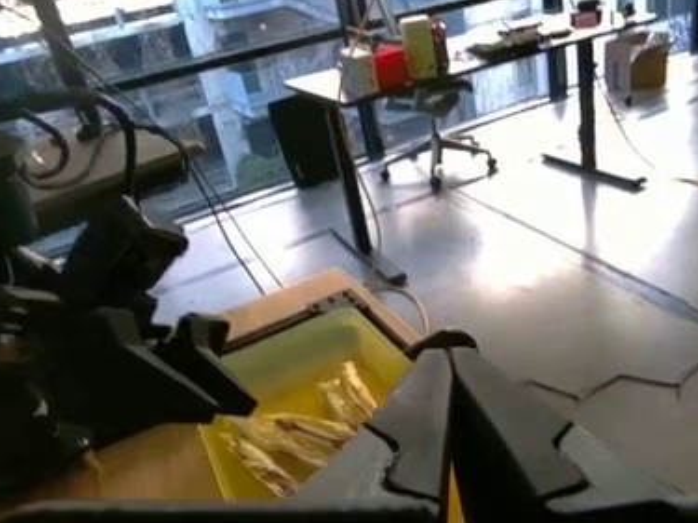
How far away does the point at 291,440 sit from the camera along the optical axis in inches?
21.84

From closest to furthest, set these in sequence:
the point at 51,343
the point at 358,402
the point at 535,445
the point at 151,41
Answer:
the point at 535,445 → the point at 51,343 → the point at 358,402 → the point at 151,41

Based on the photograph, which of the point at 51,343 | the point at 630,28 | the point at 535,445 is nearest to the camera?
the point at 535,445

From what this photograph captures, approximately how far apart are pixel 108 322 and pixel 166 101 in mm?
3577

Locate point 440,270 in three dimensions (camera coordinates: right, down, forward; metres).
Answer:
(0.396, 0.040, 2.565)

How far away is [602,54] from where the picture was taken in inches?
172.77

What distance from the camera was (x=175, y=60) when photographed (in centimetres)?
356.9

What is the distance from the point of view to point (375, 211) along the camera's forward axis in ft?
10.943

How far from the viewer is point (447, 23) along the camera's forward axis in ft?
13.214

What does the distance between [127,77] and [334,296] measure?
3206mm

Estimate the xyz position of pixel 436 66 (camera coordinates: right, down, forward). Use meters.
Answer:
(0.349, -0.771, 2.359)

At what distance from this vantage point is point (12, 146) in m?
0.358

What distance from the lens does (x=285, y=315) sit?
764 millimetres

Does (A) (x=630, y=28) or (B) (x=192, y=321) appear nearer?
(B) (x=192, y=321)

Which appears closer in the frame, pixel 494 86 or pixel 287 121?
pixel 287 121

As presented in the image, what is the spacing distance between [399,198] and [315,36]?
117.3 cm

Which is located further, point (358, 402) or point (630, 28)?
point (630, 28)

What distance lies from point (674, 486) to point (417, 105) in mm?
2620

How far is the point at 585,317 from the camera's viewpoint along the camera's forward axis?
2.037 m

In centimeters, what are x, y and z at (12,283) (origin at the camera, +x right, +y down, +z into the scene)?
(-20.1, 1.4, 37.7)

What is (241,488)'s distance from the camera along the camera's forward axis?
519mm

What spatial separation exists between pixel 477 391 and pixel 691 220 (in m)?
2.819

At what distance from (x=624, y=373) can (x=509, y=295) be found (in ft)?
1.999
